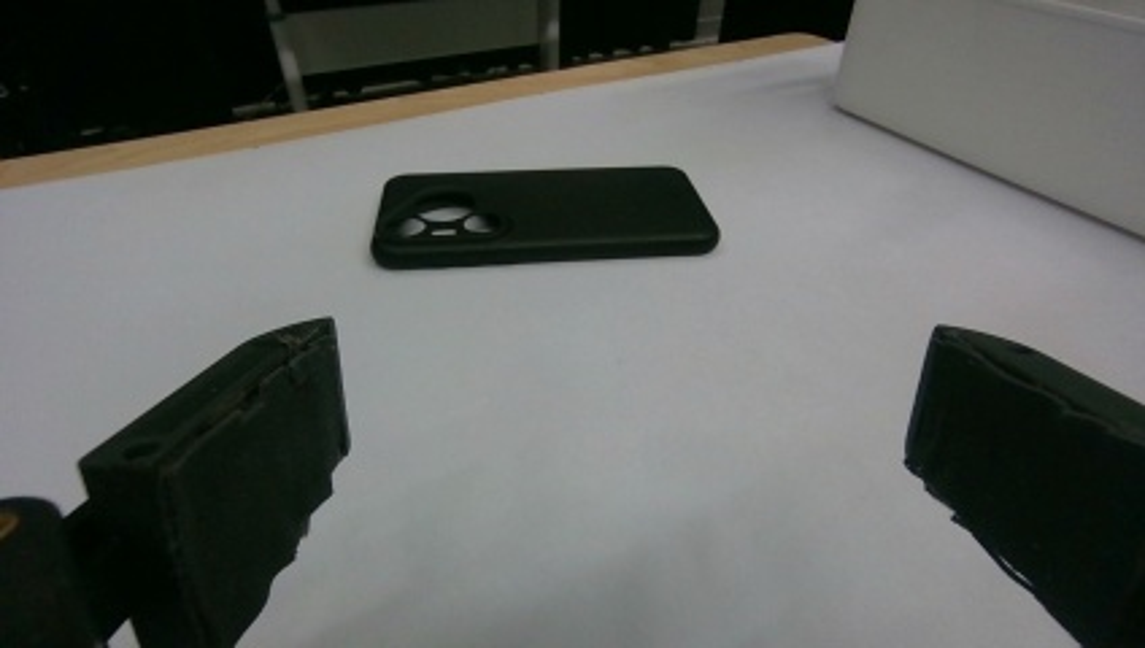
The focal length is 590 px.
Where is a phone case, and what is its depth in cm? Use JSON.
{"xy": [563, 214], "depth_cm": 28.9}
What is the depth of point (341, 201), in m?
0.312
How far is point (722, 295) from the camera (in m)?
0.261
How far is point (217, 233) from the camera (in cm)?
28.4
